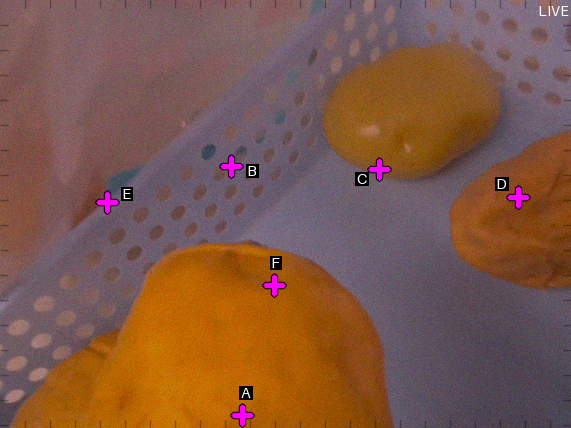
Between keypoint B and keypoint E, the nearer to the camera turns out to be keypoint E.
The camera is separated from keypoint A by 2.8 in.
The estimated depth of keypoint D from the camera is 7.3 in.
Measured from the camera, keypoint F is 3.3 in away.
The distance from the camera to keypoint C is 9.4 in.
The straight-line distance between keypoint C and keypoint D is 2.8 in.
